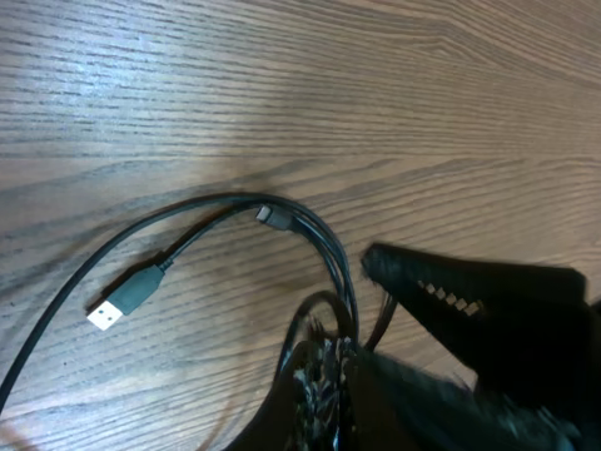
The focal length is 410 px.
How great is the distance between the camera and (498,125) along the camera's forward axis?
359 mm

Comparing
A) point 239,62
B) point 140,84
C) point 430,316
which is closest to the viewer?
point 430,316

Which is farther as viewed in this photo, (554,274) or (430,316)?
(430,316)

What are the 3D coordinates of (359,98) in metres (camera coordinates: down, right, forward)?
(-0.085, 0.040, 0.269)

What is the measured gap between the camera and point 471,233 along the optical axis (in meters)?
0.38

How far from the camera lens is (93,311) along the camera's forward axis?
0.702ft

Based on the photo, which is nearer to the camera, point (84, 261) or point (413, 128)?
point (84, 261)

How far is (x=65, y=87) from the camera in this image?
186mm

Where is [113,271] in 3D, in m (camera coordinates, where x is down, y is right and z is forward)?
(0.023, -0.095, 0.216)

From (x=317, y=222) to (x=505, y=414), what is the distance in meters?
0.18

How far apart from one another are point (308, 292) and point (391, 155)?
0.383ft

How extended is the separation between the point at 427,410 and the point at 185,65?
188mm

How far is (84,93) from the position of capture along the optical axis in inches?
7.46

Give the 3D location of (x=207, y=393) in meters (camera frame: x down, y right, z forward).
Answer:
(0.108, -0.059, 0.265)

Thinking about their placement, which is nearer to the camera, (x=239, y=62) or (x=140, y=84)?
(x=140, y=84)

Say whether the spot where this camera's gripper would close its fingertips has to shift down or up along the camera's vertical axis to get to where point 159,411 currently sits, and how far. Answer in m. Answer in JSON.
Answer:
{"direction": "down", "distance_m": 0.078}

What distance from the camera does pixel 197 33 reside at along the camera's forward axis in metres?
0.21

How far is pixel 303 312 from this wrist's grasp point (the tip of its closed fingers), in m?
0.20

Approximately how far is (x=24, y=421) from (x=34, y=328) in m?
0.05

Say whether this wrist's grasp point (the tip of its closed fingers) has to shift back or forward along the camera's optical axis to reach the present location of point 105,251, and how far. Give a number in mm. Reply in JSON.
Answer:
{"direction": "forward", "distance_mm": 115}

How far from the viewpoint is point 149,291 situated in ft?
0.73

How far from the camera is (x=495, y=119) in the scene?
0.35 m

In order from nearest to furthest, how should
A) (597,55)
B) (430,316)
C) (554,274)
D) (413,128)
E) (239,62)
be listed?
(554,274)
(430,316)
(239,62)
(413,128)
(597,55)

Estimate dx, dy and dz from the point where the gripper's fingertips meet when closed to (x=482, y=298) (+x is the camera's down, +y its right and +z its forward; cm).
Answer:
(-0.7, 6.0, 4.9)

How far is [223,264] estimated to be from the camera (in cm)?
24.8

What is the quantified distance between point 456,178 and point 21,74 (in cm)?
30.3
